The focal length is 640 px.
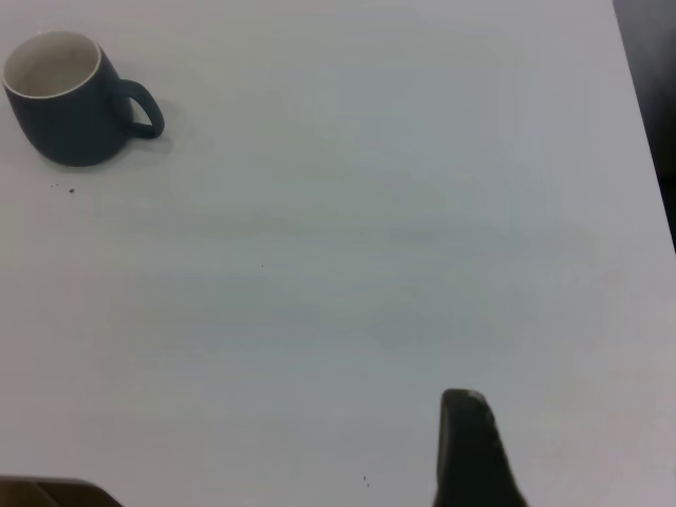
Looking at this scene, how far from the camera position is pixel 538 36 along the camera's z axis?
2.184 ft

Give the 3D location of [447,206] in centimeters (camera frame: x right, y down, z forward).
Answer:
(10.0, -4.6, 56.1)

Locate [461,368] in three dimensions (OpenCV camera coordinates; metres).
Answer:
(0.097, 0.083, 0.486)

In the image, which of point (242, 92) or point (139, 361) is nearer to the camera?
point (139, 361)

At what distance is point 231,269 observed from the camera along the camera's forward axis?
53.2 centimetres

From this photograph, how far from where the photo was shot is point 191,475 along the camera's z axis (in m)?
0.450

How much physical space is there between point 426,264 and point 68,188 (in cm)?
32.3

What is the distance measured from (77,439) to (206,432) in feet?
0.301

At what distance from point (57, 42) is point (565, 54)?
1.574ft

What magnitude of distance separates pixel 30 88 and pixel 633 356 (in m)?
0.537

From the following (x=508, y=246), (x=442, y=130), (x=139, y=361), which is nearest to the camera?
(x=139, y=361)

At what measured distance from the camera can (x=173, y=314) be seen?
20.19 inches

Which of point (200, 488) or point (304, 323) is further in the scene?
point (304, 323)

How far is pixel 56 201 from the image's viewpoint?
570 mm

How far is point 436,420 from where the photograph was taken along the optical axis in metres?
0.466

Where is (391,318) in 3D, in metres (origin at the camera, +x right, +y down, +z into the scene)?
(0.047, 0.047, 0.508)

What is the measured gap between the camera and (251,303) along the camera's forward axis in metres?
0.517

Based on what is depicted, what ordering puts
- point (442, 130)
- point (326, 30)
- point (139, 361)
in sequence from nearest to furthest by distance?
point (139, 361)
point (442, 130)
point (326, 30)

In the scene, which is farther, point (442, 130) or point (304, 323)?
point (442, 130)

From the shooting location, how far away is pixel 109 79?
53.7 cm

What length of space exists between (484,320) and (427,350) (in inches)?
2.07

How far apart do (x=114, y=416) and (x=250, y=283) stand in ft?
0.468

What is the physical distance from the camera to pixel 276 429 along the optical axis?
46.5 centimetres
